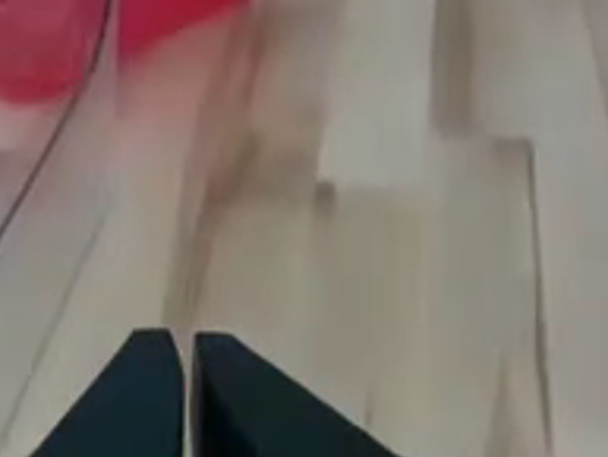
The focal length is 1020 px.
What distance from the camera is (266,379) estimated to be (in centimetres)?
9.3

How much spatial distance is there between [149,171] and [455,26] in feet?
0.625

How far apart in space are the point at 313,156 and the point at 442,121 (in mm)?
64

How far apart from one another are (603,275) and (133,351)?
1.072 ft

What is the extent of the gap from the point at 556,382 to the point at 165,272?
141 millimetres

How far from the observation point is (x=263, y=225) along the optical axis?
16.35 inches

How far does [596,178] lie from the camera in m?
0.448

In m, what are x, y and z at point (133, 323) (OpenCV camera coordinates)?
(-0.063, 0.035, 0.370)

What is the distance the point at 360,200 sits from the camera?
1.412 ft

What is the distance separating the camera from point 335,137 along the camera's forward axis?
46.3cm

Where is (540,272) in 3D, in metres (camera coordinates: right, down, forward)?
(0.084, 0.016, 0.402)

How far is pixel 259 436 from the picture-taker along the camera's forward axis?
0.081 metres

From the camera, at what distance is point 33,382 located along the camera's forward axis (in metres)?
0.344

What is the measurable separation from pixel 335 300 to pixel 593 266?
9.7cm

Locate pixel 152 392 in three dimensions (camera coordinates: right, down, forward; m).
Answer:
(-0.013, 0.014, 0.088)

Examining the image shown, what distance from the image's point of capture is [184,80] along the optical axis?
1.625ft

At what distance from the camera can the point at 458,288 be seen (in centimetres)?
39.4
